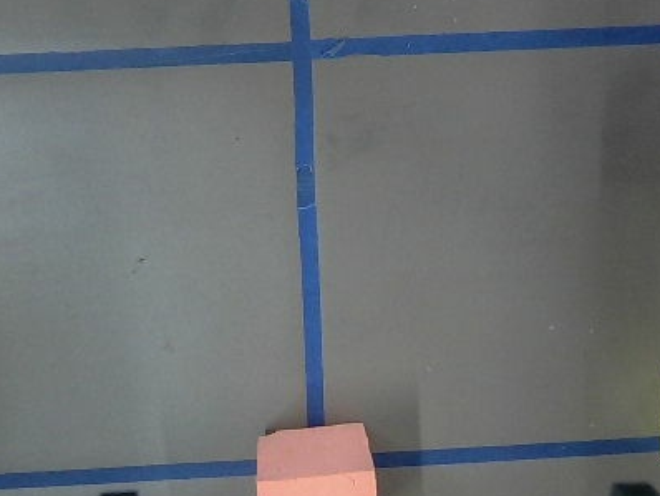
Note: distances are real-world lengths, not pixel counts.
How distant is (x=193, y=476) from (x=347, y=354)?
11.7cm

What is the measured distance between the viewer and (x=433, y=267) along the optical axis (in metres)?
0.436

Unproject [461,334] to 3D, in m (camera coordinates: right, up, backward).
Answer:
(0.075, -0.049, -0.446)

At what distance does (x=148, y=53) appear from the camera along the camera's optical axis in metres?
0.401

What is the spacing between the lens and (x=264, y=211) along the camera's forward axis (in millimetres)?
423

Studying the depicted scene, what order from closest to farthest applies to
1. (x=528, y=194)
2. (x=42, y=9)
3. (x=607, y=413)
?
(x=42, y=9)
(x=528, y=194)
(x=607, y=413)

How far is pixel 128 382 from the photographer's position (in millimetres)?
441

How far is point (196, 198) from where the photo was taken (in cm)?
41.9

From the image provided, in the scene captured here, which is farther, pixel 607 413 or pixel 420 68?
pixel 607 413

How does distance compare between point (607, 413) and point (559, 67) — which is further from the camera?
point (607, 413)

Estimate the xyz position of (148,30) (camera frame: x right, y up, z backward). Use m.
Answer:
(-0.095, 0.114, -0.398)

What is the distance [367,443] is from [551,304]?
0.439 feet

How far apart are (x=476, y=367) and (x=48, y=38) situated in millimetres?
297

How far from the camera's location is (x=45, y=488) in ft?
1.484

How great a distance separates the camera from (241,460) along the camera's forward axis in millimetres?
455

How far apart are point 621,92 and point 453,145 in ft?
0.311

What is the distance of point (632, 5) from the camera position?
1.343ft

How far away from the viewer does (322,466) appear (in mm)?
405

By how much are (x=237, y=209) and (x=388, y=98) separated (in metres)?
0.102

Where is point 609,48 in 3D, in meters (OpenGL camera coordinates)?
(0.150, 0.107, -0.414)

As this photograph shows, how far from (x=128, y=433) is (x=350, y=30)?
26.0cm

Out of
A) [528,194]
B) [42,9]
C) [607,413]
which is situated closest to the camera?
[42,9]
